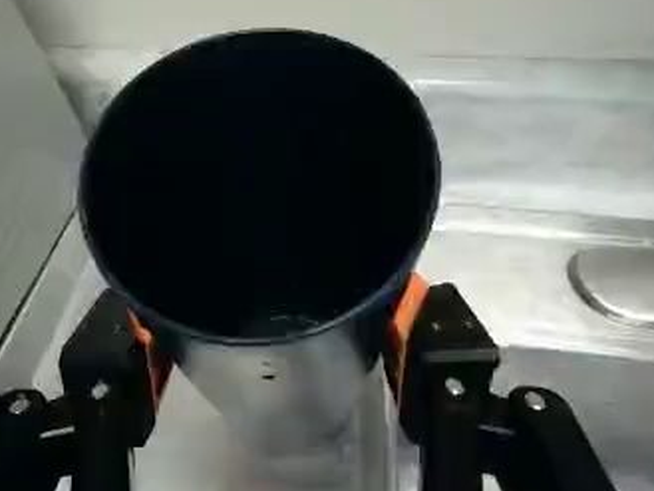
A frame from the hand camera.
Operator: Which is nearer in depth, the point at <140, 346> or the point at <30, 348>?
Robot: point at <140, 346>
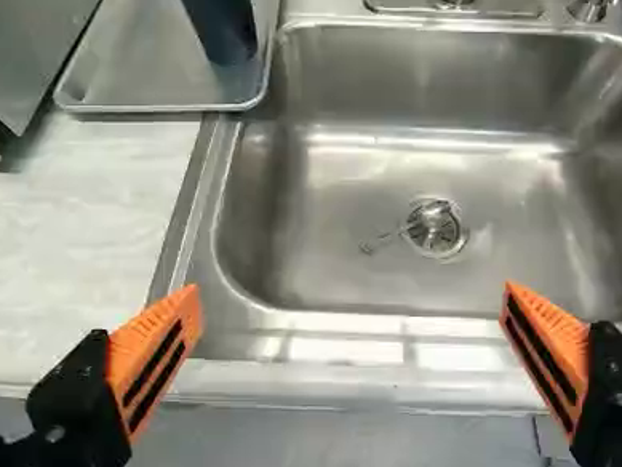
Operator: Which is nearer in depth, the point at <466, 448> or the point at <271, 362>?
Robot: point at <271, 362>
